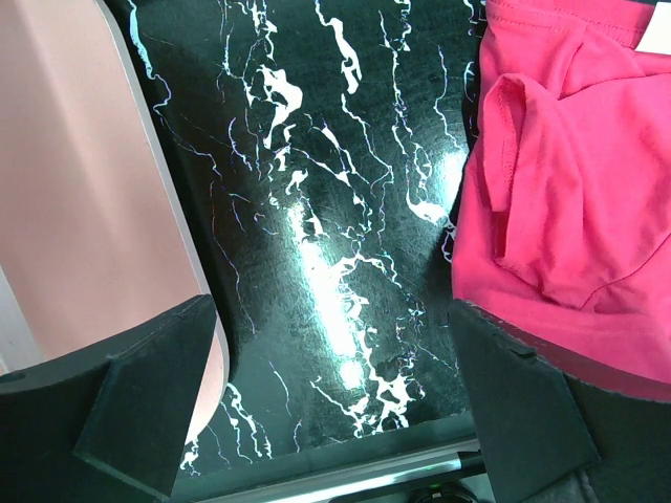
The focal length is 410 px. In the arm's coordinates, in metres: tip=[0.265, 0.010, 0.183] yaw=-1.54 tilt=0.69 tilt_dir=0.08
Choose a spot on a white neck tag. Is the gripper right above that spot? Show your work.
White neck tag: at (655, 41)
Spot straight below the gripper: (343, 241)
Gap right in the picture ~ 0.200 m
Gap up in the picture ~ 0.138 m
Picture right, in the arm's axes = (cos(yaw), sin(yaw)) = (cos(-1.54), sin(-1.54)) = (0.031, -1.000)
Picture up, in the arm's axes = (-sin(yaw), cos(yaw)) = (1.000, 0.031)
Move = gap right * picture right + gap up * picture up = 0.200 * (0.031, -1.000) + 0.138 * (1.000, 0.031) = (0.144, -0.196) m
Goal = tip + move = (0.265, 0.010) + (0.144, -0.196) = (0.409, -0.186) m
Distance to move = sqrt(0.144**2 + (-0.196)**2) = 0.243 m
Lined up (within 0.02 m)? 0.243 >= 0.02, so no
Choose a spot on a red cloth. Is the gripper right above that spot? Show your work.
Red cloth: at (562, 248)
Spot straight below the gripper: (343, 241)
Gap right in the picture ~ 0.153 m
Gap up in the picture ~ 0.002 m
Picture right, in the arm's axes = (cos(yaw), sin(yaw)) = (cos(-1.54), sin(-1.54)) = (0.031, -1.000)
Picture up, in the arm's axes = (-sin(yaw), cos(yaw)) = (1.000, 0.031)
Move = gap right * picture right + gap up * picture up = 0.153 * (0.031, -1.000) + 0.002 * (1.000, 0.031) = (0.007, -0.153) m
Goal = tip + move = (0.265, 0.010) + (0.007, -0.153) = (0.272, -0.143) m
Distance to move = sqrt(0.007**2 + (-0.153)**2) = 0.153 m
Lined up (within 0.02 m)? 0.153 >= 0.02, so no
